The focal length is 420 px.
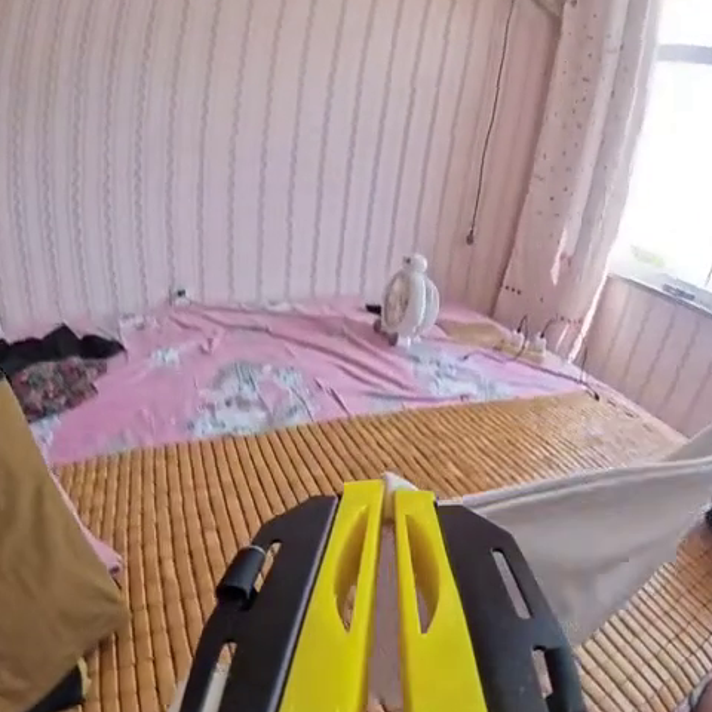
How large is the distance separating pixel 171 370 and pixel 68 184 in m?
1.059

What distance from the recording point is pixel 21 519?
380 mm

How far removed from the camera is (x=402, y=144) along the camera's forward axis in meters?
1.984

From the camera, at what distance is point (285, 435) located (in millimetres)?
932

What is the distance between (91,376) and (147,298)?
0.792 meters

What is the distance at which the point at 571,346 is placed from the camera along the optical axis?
6.404 feet

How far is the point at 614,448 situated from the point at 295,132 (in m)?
1.782

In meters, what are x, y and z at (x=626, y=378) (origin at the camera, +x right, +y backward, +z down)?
(1.371, -1.882, 0.043)

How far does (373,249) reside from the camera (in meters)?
2.149

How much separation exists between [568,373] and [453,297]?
98.8cm

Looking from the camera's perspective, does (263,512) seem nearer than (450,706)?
No

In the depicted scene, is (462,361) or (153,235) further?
(153,235)

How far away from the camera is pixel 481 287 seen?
7.987 feet

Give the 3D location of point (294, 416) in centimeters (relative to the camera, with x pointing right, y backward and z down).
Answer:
(-15.1, -101.9, 14.2)

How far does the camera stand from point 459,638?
6.3 centimetres

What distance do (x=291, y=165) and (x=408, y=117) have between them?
0.608 metres

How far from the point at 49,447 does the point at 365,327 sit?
1.189 meters

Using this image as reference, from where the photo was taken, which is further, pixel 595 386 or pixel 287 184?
pixel 287 184

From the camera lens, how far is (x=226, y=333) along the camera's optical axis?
1.555 metres

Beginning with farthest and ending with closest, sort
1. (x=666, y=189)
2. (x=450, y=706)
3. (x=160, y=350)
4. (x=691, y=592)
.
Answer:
(x=666, y=189), (x=160, y=350), (x=691, y=592), (x=450, y=706)

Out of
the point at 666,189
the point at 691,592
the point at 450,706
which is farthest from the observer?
the point at 666,189

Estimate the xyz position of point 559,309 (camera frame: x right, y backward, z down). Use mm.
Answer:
(1045, -2062, -289)

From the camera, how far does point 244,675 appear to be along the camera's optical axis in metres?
0.056
